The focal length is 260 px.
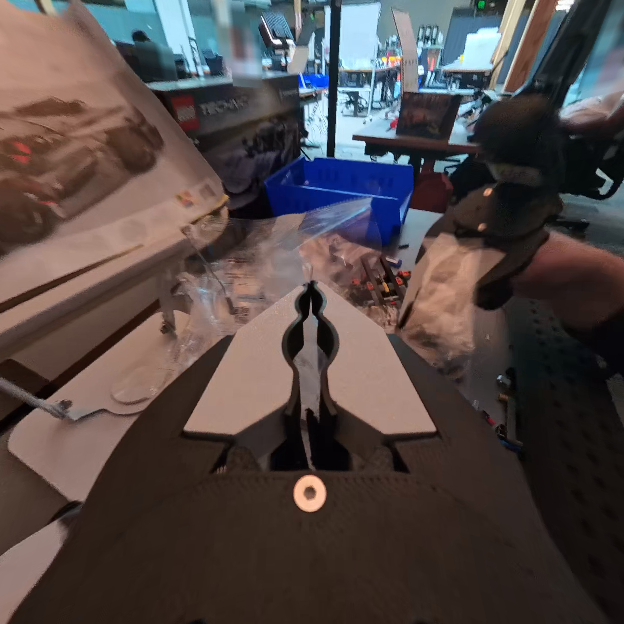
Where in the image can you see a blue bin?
(337, 189)

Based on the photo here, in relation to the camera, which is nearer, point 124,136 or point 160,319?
point 124,136

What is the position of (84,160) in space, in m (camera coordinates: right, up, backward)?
(-0.183, 0.122, -0.211)

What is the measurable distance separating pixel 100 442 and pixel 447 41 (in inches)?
283.75

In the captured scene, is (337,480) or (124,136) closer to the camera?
(337,480)

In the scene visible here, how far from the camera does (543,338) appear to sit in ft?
1.12

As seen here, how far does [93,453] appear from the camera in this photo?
266 mm

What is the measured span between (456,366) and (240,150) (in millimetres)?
516

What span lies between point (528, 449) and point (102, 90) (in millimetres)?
511

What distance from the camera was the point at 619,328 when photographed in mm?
256

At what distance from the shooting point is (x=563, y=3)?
357.2cm

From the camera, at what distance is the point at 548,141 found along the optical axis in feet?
0.59

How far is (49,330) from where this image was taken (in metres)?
0.19

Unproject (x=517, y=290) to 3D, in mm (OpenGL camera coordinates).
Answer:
(201, 22, -257)

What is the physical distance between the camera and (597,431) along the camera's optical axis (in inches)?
10.20

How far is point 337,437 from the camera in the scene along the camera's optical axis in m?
0.07

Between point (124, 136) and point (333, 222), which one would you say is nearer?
point (124, 136)

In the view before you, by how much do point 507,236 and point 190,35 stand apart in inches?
280.30

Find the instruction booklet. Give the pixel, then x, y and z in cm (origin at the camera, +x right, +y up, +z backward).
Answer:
[84, 152], at (-18.4, 12.9, -21.2)
